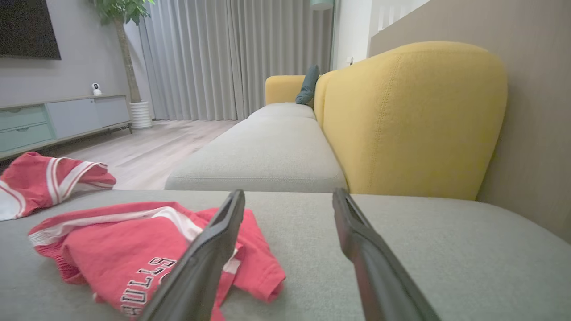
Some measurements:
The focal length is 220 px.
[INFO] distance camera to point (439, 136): 49 centimeters
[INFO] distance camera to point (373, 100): 52 centimeters
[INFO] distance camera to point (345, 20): 237 centimeters
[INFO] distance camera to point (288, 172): 64 centimeters
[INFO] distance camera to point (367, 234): 8 centimeters
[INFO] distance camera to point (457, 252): 28 centimeters
